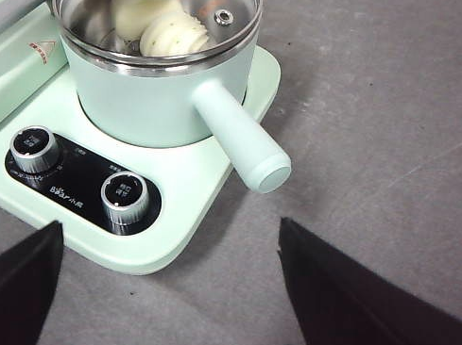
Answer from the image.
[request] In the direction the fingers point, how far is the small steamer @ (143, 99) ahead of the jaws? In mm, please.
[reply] Approximately 182mm
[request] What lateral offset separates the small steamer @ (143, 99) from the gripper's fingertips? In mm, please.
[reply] 19mm left
